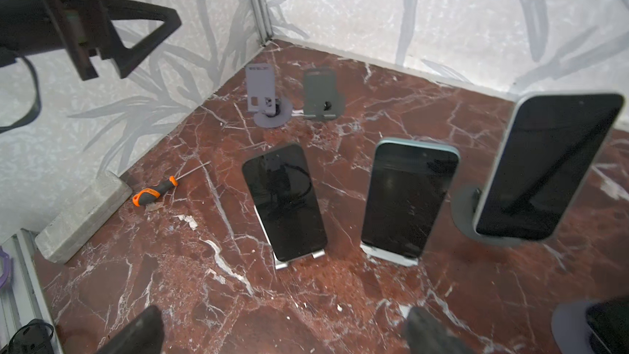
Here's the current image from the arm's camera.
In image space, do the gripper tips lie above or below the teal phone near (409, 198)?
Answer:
The gripper tips appear below the teal phone near (409, 198) in the picture.
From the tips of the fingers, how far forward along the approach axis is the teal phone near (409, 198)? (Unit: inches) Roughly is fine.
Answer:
6 in or so.
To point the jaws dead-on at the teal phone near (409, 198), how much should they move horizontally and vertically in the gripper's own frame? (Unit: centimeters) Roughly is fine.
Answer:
Move the gripper 13 cm to the right and 4 cm down.
